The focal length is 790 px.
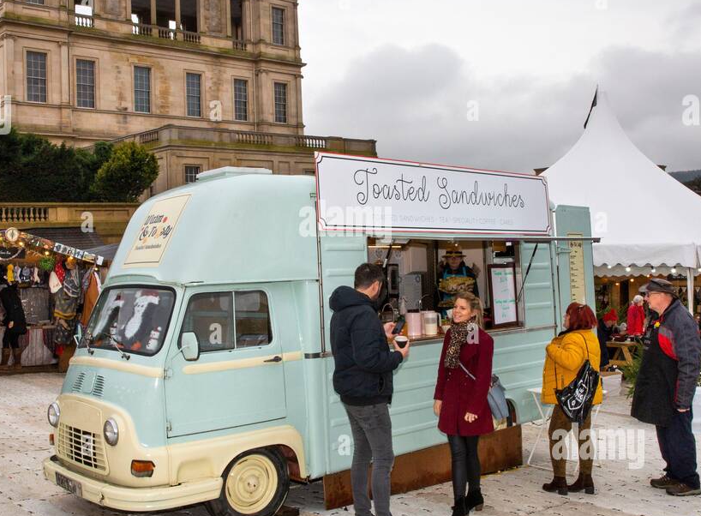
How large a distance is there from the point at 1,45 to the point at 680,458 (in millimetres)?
47095

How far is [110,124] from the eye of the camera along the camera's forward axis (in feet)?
159

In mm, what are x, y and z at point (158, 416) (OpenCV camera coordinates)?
(-1466, 1211, 6006)

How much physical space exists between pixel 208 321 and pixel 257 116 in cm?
5115

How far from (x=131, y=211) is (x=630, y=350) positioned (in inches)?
943

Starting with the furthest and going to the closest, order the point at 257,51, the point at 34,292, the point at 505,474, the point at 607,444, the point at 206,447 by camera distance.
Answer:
the point at 257,51 → the point at 34,292 → the point at 607,444 → the point at 505,474 → the point at 206,447

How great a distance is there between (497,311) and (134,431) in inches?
172

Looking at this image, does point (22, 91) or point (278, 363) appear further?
point (22, 91)

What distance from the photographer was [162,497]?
5.86 metres

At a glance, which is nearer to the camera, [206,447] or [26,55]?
[206,447]

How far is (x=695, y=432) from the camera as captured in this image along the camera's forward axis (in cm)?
1077

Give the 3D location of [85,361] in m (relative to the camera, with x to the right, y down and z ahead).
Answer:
(-2.29, 0.89, 6.78)

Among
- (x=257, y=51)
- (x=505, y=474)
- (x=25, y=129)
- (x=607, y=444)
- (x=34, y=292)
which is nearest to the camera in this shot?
(x=505, y=474)

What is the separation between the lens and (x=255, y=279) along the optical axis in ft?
21.5

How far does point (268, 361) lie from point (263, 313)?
416 millimetres

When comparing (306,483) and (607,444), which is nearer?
(306,483)

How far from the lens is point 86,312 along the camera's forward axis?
16.5 m

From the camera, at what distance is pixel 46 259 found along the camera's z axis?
16.5m

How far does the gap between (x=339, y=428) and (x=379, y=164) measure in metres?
2.42

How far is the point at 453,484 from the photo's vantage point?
652 cm

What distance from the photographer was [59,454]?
22.3 feet

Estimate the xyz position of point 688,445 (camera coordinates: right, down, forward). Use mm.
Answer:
(3257, 1805, 7592)

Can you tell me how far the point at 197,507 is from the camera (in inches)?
285
